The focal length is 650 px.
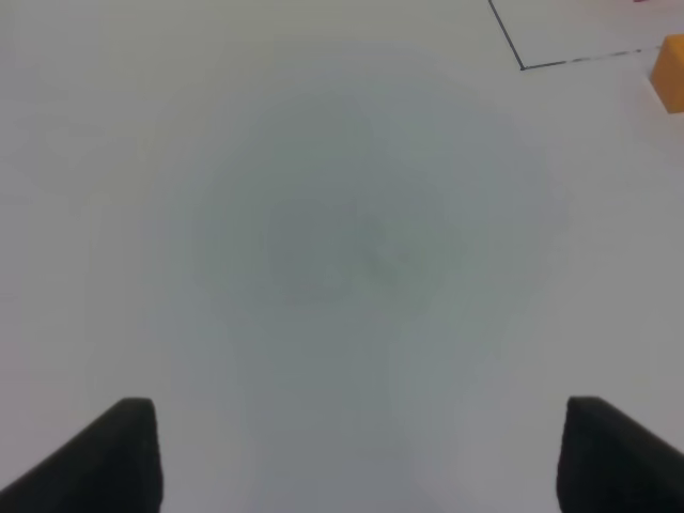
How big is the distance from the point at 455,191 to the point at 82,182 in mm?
270

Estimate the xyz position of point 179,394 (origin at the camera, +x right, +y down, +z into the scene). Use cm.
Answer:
(-9.4, 8.2, 37.8)

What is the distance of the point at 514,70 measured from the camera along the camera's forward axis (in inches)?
20.43

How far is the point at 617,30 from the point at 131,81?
40.1cm

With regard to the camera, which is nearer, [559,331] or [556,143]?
[559,331]

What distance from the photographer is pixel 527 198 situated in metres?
0.45

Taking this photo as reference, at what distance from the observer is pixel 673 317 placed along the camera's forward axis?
387 millimetres

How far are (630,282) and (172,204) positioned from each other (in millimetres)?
307

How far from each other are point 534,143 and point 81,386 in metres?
0.34

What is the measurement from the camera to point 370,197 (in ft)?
1.49

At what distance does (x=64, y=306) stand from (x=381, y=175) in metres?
0.23

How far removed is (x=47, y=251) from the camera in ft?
1.46

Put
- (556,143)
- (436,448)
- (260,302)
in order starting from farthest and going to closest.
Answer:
(556,143) → (260,302) → (436,448)

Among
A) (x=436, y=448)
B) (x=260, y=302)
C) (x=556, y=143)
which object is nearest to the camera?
(x=436, y=448)

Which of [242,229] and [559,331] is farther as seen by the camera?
[242,229]

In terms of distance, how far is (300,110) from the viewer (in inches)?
20.00

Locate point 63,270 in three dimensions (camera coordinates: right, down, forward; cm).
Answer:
(-18.4, 1.2, 43.5)

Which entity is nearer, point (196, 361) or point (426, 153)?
point (196, 361)

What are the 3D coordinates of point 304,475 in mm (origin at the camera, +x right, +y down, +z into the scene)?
(-20, 118, 347)

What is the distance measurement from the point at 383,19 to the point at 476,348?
0.32 m

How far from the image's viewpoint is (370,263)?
42.2 cm

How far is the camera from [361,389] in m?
0.37

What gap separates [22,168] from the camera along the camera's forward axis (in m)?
0.49
